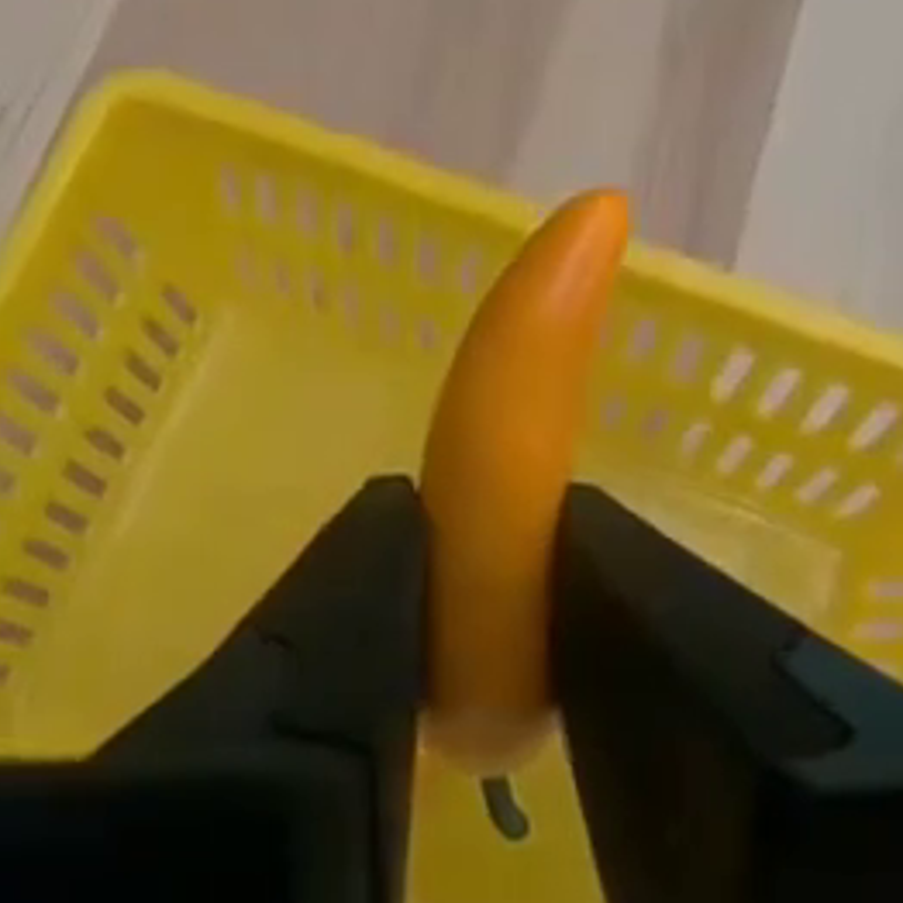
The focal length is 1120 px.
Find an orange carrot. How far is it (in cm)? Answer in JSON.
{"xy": [511, 439], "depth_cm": 9.4}
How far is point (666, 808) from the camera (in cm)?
7.4
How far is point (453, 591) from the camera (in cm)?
9.4
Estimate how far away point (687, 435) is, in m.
0.185
